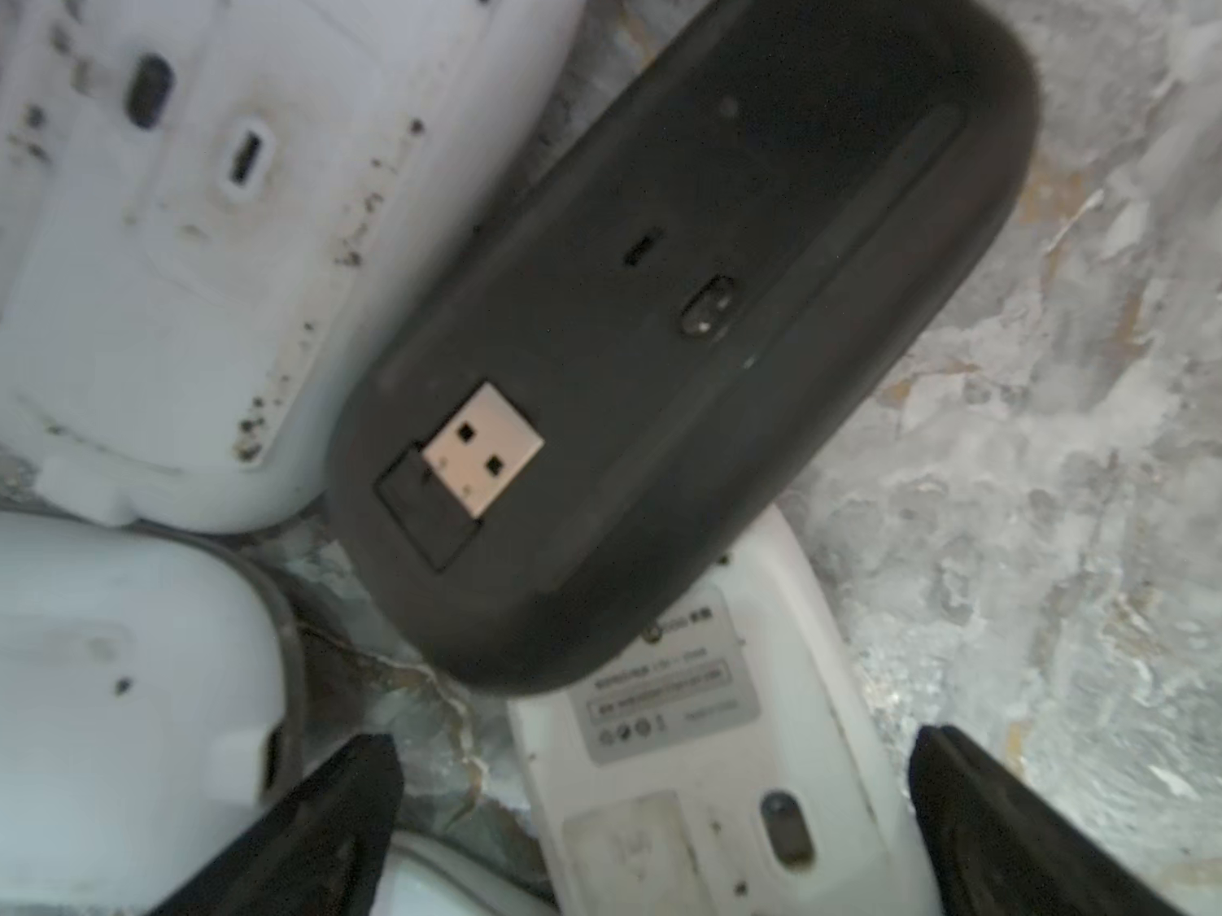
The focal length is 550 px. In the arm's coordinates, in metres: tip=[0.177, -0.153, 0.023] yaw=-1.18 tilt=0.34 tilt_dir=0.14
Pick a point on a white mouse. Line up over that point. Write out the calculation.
White mouse: pixel (716, 786)
Going straight down, the gripper lands at: (655, 747)
Error right in the picture ~ 0.008 m
Error up in the picture ~ 0.005 m, ignoring height (the point only appears below the landing spot because of the viewpoint)
Picture right, in the arm's axes = (cos(yaw), sin(yaw)) = (cos(-1.18), sin(-1.18)) = (0.381, -0.925)
Picture up, in the arm's axes = (-sin(yaw), cos(yaw)) = (0.925, 0.381)
Move = error right * picture right + error up * picture up = 0.008 * (0.381, -0.925) + 0.005 * (0.925, 0.381) = (0.008, -0.005) m
New position = tip + move = (0.177, -0.153) + (0.008, -0.005) = (0.185, -0.158) m
Length of the move = sqrt(0.008**2 + (-0.005)**2) = 0.009 m
Lined up already (within 0.02 m)? 0.009 < 0.02, so yes
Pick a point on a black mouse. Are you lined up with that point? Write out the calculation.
Black mouse: pixel (688, 320)
Going straight down, the gripper lands at: (655, 747)
Error right in the picture ~ 0.003 m
Error up in the picture ~ 0.068 m
Picture right, in the arm's axes = (cos(yaw), sin(yaw)) = (cos(-1.18), sin(-1.18)) = (0.381, -0.925)
Picture up, in the arm's axes = (-sin(yaw), cos(yaw)) = (0.925, 0.381)
Move = error right * picture right + error up * picture up = 0.003 * (0.381, -0.925) + 0.068 * (0.925, 0.381) = (0.064, 0.023) m
New position = tip + move = (0.177, -0.153) + (0.064, 0.023) = (0.241, -0.130) m
Length of the move = sqrt(0.064**2 + 0.023**2) = 0.068 m
Lined up (within 0.02 m)? 0.068 >= 0.02, so no
